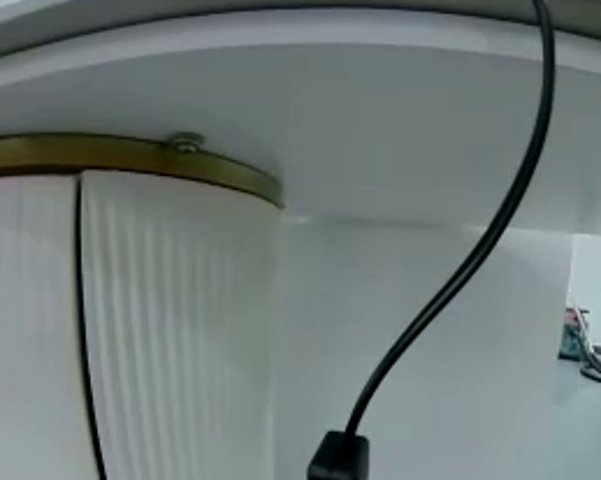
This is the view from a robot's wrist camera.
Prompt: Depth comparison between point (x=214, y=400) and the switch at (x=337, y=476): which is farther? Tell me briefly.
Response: My answer is point (x=214, y=400).

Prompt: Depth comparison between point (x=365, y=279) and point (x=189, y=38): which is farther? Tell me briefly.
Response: My answer is point (x=365, y=279).

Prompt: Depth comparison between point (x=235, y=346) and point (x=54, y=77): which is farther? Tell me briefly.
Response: My answer is point (x=235, y=346).

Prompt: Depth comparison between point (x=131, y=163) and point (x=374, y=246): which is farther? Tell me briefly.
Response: My answer is point (x=374, y=246).

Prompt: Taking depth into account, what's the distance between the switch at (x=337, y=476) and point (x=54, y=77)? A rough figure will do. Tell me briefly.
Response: I get 20 cm.

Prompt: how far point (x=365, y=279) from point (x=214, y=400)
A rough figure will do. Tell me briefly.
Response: About 42 cm, straight-line.

